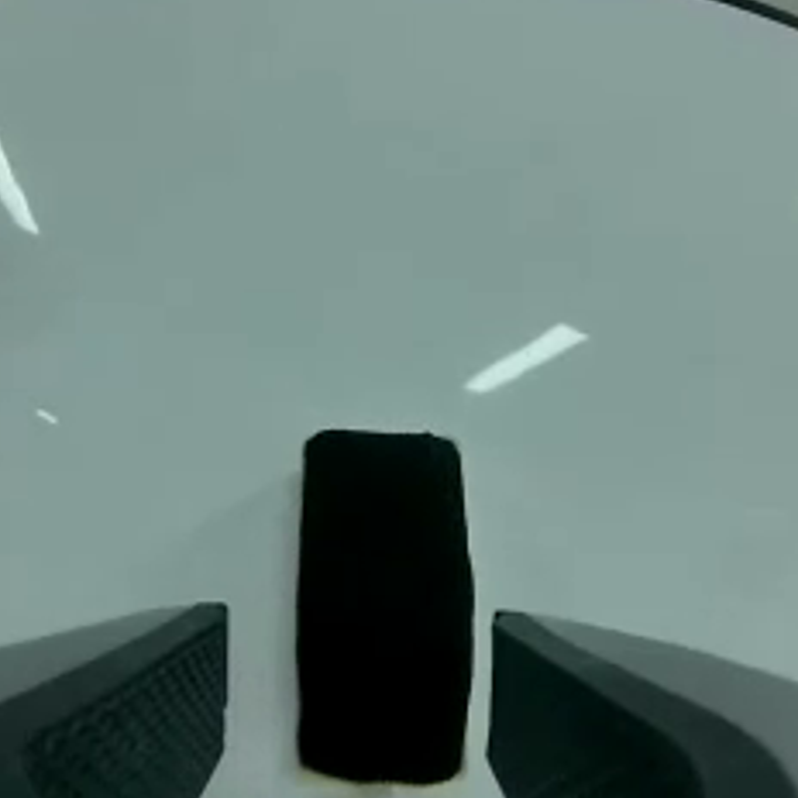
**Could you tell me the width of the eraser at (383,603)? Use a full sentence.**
The estimated width of the eraser at (383,603) is 6 cm.

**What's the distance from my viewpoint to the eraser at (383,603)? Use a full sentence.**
Relative to the camera, the eraser at (383,603) sits at a depth of 16 cm.

